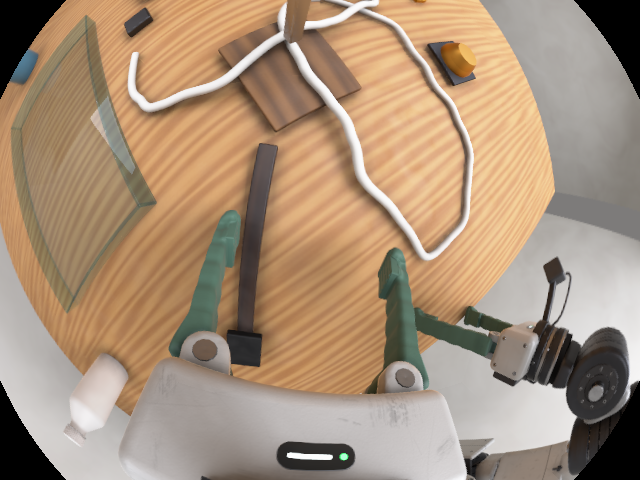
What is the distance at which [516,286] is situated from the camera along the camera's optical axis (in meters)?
0.979

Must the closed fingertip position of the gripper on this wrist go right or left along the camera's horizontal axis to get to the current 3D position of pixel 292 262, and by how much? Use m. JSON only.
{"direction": "left", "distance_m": 0.022}

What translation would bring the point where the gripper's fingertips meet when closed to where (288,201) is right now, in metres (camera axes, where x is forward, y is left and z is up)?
(0.021, 0.024, 0.041)

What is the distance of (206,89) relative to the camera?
0.450ft

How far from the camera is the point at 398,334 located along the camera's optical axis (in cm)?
9.5

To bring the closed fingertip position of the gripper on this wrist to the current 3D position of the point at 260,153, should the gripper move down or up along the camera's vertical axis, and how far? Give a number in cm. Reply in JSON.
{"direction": "up", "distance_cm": 8.1}

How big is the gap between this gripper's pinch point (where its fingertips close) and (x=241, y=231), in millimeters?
74

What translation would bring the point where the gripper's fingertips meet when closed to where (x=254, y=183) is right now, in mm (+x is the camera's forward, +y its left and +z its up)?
(0, 52, 55)

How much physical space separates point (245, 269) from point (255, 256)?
0.056 feet

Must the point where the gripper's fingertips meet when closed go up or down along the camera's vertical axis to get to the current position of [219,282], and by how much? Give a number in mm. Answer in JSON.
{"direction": "down", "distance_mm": 18}

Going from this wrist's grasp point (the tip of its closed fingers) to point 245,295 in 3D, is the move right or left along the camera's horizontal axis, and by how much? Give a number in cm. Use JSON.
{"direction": "left", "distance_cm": 7.0}

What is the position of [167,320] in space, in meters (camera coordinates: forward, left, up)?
(0.200, 0.189, -0.100)

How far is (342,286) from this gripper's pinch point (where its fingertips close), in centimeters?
8.0

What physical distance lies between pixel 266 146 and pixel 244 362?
23.5 cm

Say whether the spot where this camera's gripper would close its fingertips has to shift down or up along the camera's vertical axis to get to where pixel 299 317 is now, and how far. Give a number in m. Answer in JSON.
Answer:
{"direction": "down", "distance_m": 0.085}

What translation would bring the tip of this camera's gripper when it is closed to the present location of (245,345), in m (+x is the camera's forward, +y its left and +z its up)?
(0.027, 0.077, -0.113)

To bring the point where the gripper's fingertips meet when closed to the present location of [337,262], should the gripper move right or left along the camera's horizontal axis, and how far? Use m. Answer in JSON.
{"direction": "right", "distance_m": 0.024}

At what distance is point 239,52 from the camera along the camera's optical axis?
5.39 inches

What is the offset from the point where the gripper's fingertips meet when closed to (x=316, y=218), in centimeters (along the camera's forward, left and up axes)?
(3.1, -0.2, 2.6)
